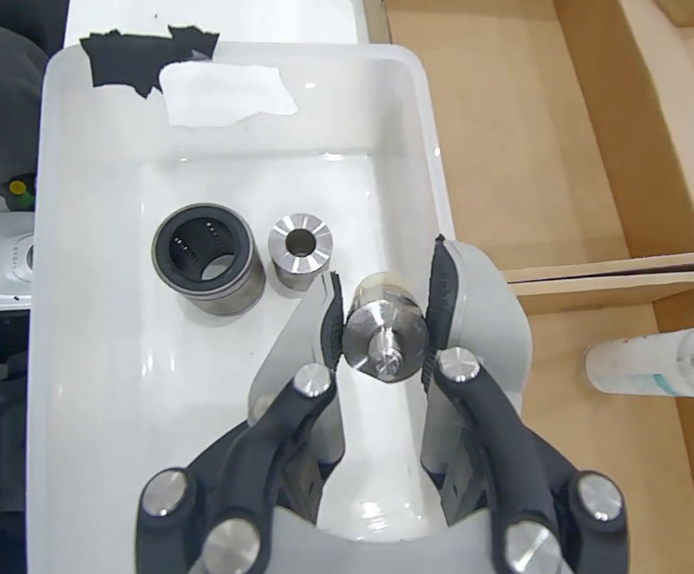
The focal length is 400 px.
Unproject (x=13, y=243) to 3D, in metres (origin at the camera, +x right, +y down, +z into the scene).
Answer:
(-0.399, -0.052, 0.513)

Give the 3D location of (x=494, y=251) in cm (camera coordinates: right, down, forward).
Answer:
(11.5, -2.8, 30.7)

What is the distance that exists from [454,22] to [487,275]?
1.165 ft

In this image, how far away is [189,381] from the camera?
0.273 m

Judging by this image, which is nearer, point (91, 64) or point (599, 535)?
point (599, 535)

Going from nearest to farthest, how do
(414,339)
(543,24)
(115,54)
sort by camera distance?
(414,339) → (115,54) → (543,24)

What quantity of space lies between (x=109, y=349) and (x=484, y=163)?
304 millimetres

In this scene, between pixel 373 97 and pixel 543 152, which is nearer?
pixel 373 97

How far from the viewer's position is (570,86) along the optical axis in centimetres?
35.0

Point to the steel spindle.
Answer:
[380, 341]

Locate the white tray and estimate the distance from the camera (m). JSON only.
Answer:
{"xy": [415, 133], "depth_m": 0.231}

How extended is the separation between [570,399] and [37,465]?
0.311 m

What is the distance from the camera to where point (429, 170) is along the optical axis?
215 mm

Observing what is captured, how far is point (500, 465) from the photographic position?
68 mm

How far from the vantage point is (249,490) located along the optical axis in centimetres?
6.9

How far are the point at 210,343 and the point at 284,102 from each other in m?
0.164

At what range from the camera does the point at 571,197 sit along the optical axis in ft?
1.061

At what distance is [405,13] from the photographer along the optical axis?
35.1 cm

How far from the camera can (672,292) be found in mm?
269
